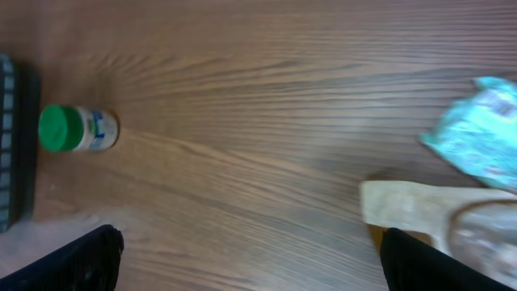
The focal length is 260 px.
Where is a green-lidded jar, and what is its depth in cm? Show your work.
Position in the image: (77, 128)
Edges: (78, 107), (78, 149)
Size in pixels = 149 - 107 = 42 px
True size ≈ 6.2 cm
Distance from the camera = focal length * true size / size in pixels = 260 * 6.2 / 42 = 38.4 cm
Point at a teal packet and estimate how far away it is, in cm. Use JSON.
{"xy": [472, 137], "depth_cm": 22.6}
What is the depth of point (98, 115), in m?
0.40
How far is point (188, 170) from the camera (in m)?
0.38
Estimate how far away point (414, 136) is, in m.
0.26
